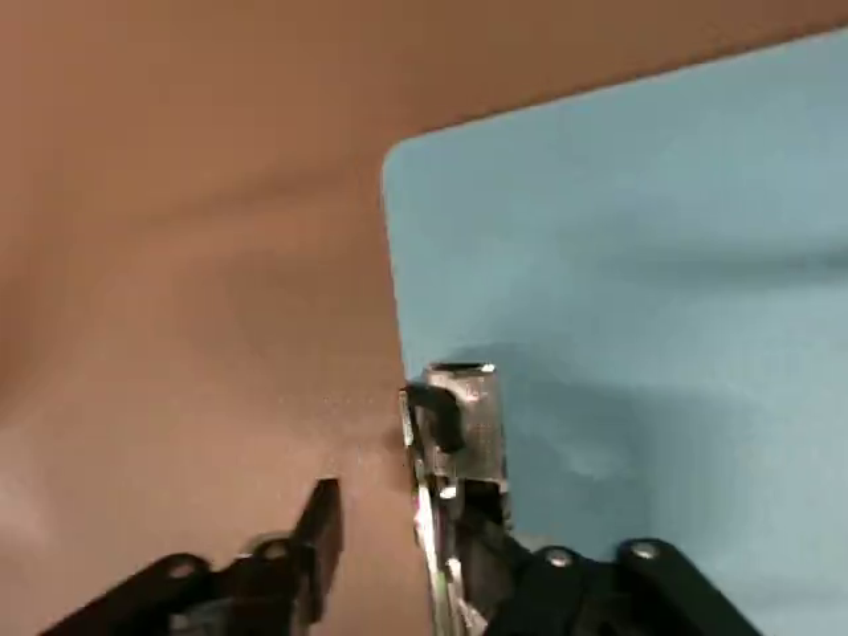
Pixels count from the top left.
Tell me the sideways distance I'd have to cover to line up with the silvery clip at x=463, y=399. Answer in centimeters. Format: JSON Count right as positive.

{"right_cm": 1.9}

